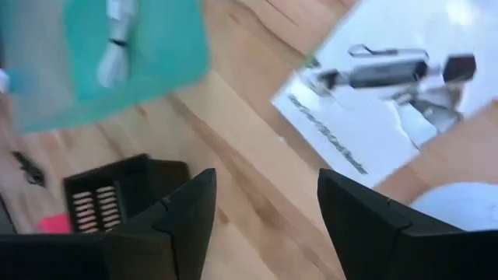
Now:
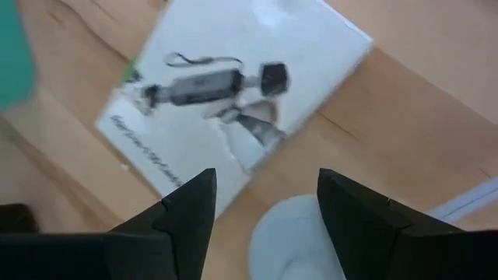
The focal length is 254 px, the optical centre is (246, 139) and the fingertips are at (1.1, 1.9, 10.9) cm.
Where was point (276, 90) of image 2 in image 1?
[460, 78]
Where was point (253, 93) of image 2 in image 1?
[434, 80]
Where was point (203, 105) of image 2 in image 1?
[381, 88]
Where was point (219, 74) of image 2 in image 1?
[403, 63]
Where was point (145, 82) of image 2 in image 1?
[322, 69]
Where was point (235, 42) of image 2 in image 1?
[421, 37]
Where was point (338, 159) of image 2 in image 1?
out of view
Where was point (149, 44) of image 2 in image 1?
[332, 36]
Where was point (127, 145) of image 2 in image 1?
[299, 119]
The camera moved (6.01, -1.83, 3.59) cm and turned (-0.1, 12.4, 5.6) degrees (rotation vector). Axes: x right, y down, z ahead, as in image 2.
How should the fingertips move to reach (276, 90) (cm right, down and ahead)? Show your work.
In image 1: (460, 78)
Lens distortion: small
Without the rotation = (460, 78) rotated by (0.1, -12.4, -5.6) degrees = (374, 70)
Parallax in x = 374 - 276 = 98 px
Pixels from centre = 374 - 246 = 128 px
Depth = (focal length × move right - pixels from centre × move ahead) / parallax = (254 × 6.01 - 128 × 3.59) / 98 = (1526.54 - 459.52) / 98 = 1067.02 / 98 = 10.9 cm
Right of the camera = (x - centre x) × depth / focal length = (276 - 246) × 10.9 / 254 = 1.3 cm
Down from the camera = (y - centre y) × depth / focal length = (90 - 139) × 10.9 / 254 = -2.1 cm
Offset = (right, down, depth) - fingertips = (1.3, -2.1, 10.9) - (1.1, 1.9, 10.9) = (0.2, -4.0, 0.0) cm
Between the fingers? no
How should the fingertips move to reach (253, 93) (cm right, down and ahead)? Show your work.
In image 1: (434, 80)
Lens distortion: small
Without the rotation = (434, 80) rotated by (0.1, -12.4, -5.6) degrees = (354, 73)
Parallax in x = 354 - 253 = 101 px
Pixels from centre = 354 - 246 = 108 px
Depth = (focal length × move right - pixels from centre × move ahead) / parallax = (254 × 6.01 - 108 × 3.59) / 101 = (1526.54 - 387.72) / 101 = 1138.82 / 101 = 11.3 cm
Right of the camera = (x - centre x) × depth / focal length = (253 - 246) × 11.3 / 254 = 0.3 cm
Down from the camera = (y - centre y) × depth / focal length = (93 - 139) × 11.3 / 254 = -2.0 cm
Offset = (right, down, depth) - fingertips = (0.3, -2.0, 11.3) - (1.1, 1.9, 10.9) = (-0.8, -3.9, 0.4) cm
Between the fingers? no
